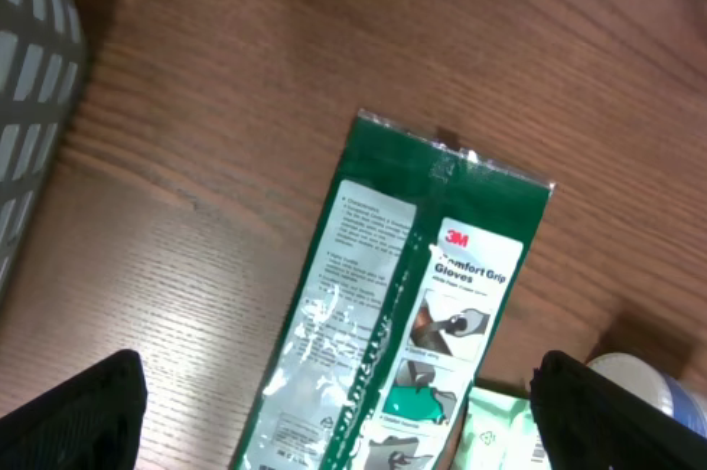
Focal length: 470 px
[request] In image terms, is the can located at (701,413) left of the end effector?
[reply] no
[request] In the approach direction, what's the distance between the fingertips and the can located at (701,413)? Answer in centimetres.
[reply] 13.2
